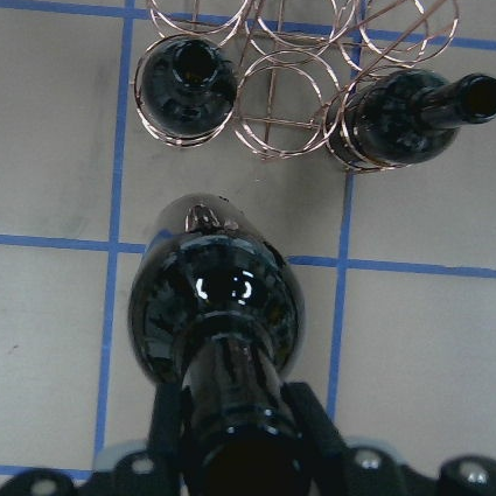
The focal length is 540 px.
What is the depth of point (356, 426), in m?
0.565
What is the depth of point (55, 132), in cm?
54.5
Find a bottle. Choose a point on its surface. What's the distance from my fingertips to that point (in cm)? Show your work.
Where the fingertips would meet: pixel (234, 415), depth ≈ 16.0 cm
Bottle: pixel (407, 117), depth ≈ 38.0 cm
Forward = object depth - fingertip depth = 38.0 - 16.0 = 22.0 cm
Right of the fingertips ≈ 13.7 cm
Down from the fingertips ≈ -12.7 cm
Total distance = √(forward² + right² + down²) = √(22.0² + 13.7² + (-12.7)²) = 28.9 cm
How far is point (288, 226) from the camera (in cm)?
55.6
